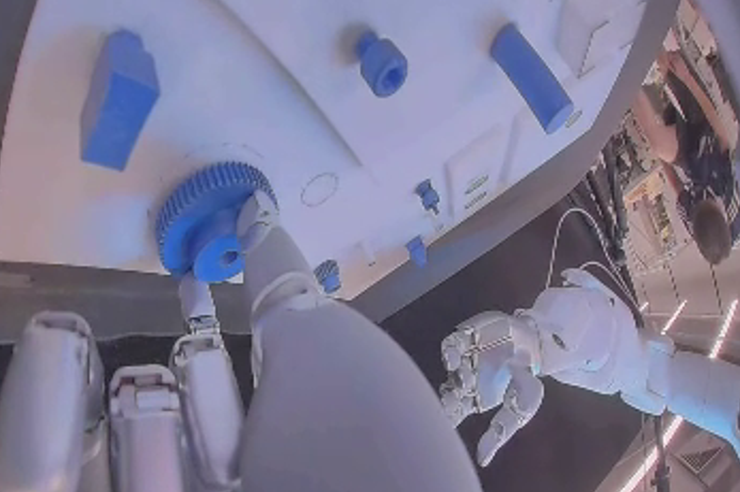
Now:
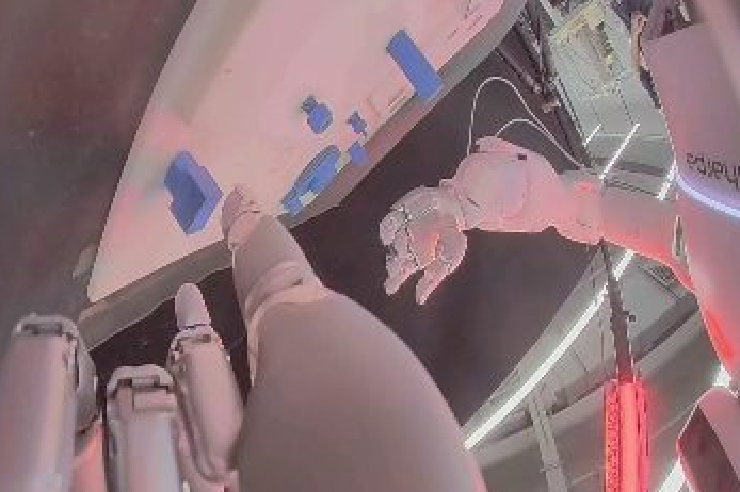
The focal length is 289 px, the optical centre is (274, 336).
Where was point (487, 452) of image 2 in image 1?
out of view
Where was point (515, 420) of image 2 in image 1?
out of view
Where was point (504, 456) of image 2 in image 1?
out of view
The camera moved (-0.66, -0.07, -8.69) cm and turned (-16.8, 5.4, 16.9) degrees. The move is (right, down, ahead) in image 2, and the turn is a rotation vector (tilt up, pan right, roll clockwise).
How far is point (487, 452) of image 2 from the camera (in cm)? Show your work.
In image 1: out of view, so can't triangulate
Depth by eye ≈ 250.0 cm
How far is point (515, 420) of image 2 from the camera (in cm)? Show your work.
In image 1: out of view, so can't triangulate
Depth by eye ≈ 240.2 cm
